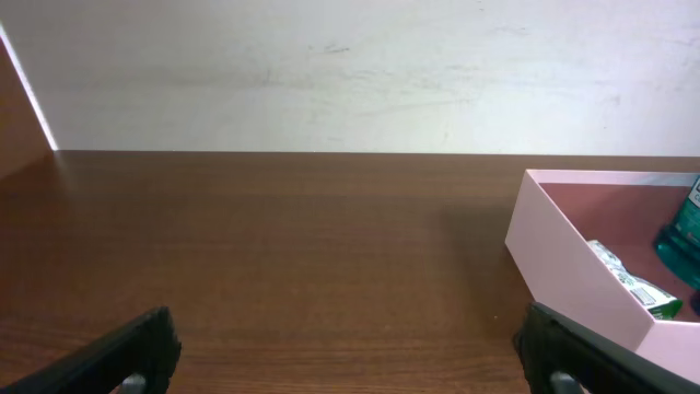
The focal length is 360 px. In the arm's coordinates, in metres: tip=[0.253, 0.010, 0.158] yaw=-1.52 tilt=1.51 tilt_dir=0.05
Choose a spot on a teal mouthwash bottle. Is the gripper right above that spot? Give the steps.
Teal mouthwash bottle: at (676, 244)
Spot straight below the gripper: below the image
Gap right in the image ~ 0.324 m
Gap up in the image ~ 0.215 m
Image right, in the arm's axes = (cos(yaw), sin(yaw)) = (cos(-1.52), sin(-1.52)) = (0.051, -0.999)
Image up, in the arm's axes = (-sin(yaw), cos(yaw)) = (0.999, 0.051)
Move = gap right * image right + gap up * image up = 0.324 * (0.051, -0.999) + 0.215 * (0.999, 0.051) = (0.231, -0.313) m
Goal = tip + move = (0.253, 0.010) + (0.231, -0.313) = (0.484, -0.303) m
Distance to move = sqrt(0.231**2 + (-0.313)**2) = 0.389 m
Lined up (within 0.02 m)? 0.389 >= 0.02, so no
